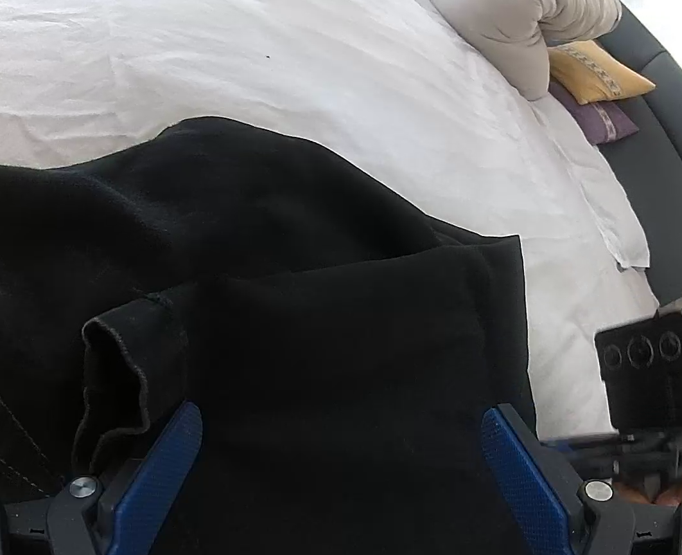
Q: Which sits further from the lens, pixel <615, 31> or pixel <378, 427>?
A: pixel <615, 31>
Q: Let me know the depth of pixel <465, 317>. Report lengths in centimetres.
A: 22 cm
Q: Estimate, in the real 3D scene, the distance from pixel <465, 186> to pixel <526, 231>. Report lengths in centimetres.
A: 13 cm
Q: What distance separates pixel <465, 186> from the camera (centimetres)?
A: 37 cm
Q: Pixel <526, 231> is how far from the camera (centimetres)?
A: 44 cm
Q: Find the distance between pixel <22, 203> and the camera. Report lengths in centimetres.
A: 10 cm
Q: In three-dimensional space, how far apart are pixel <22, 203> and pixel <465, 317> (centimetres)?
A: 22 cm
